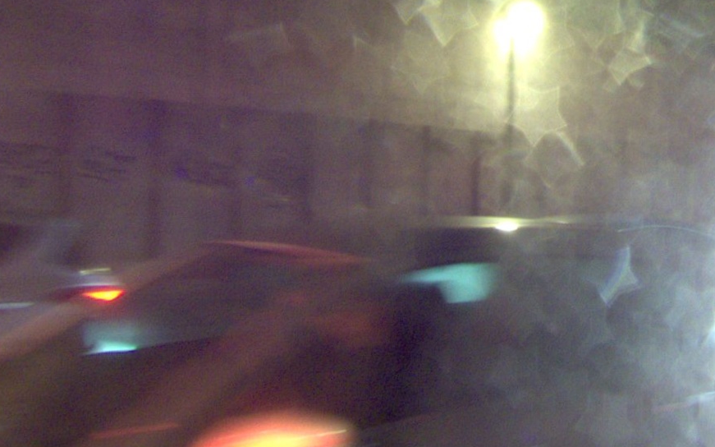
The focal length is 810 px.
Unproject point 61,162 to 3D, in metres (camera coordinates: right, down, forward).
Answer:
(-3.49, -0.72, 10.80)

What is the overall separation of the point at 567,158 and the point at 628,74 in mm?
2413

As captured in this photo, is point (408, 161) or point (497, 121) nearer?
point (408, 161)

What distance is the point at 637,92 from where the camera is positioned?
15893 millimetres

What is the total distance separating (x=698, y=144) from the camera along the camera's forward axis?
1698cm

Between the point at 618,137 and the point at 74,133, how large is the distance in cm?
984

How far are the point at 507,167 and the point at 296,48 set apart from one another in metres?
4.28

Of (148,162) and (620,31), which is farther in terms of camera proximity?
(620,31)

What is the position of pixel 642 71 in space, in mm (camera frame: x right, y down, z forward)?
(5838, -3002, 15985)

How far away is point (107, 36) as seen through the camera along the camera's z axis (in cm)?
1098

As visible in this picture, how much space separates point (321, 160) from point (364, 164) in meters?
0.76

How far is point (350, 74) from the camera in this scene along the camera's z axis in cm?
1268

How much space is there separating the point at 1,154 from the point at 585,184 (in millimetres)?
9626

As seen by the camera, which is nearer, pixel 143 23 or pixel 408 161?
pixel 143 23

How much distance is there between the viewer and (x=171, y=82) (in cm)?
1141

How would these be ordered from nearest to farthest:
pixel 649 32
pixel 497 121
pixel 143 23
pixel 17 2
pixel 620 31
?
pixel 17 2 → pixel 143 23 → pixel 497 121 → pixel 620 31 → pixel 649 32

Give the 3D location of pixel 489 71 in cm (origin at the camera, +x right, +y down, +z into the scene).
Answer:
(230, -256, 1399)

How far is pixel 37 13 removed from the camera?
10.6m

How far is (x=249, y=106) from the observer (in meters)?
11.9

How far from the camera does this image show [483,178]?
14.0 m

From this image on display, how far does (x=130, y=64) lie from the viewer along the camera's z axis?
1114cm

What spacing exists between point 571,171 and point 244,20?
6.68 meters

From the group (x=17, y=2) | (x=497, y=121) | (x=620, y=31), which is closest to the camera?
(x=17, y=2)
